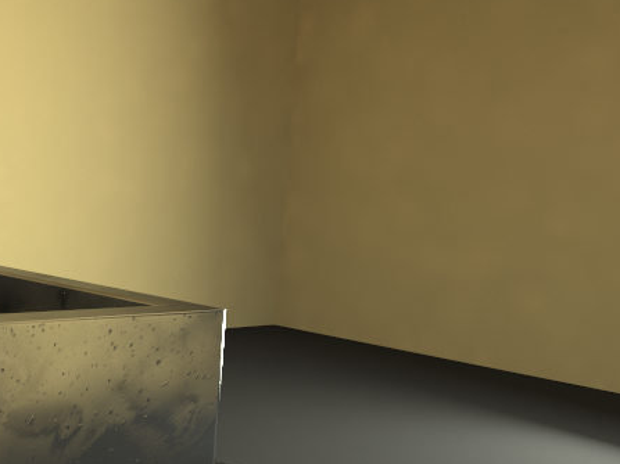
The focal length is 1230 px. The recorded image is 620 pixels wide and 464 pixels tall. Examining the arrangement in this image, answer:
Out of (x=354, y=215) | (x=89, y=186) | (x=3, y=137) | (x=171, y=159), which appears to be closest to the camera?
(x=3, y=137)

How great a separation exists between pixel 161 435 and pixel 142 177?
179 inches

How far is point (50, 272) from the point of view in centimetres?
657

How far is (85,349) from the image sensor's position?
2.39m

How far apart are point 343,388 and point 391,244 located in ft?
5.45

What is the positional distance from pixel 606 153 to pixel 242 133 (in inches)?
87.1

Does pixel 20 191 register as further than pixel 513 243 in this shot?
No

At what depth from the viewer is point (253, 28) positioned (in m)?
7.63

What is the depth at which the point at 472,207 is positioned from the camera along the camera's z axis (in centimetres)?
714

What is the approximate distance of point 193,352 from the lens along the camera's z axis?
2.63 meters

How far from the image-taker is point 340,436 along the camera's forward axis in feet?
16.2

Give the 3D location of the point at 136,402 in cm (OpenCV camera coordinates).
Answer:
(-36, 35, 251)

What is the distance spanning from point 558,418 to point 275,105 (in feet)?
9.86

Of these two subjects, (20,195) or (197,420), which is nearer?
(197,420)

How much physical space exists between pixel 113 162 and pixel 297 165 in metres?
1.51

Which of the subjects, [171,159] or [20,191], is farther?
[171,159]

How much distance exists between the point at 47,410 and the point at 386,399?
143 inches

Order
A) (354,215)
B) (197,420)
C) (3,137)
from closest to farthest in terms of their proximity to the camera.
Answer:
1. (197,420)
2. (3,137)
3. (354,215)

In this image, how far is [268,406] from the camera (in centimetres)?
541

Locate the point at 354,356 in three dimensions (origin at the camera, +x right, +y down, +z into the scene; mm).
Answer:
(246, 707, 7030)

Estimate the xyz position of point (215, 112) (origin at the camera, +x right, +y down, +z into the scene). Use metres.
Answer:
(-0.57, -0.72, 7.44)

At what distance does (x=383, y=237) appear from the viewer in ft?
24.7

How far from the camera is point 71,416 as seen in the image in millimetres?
2377
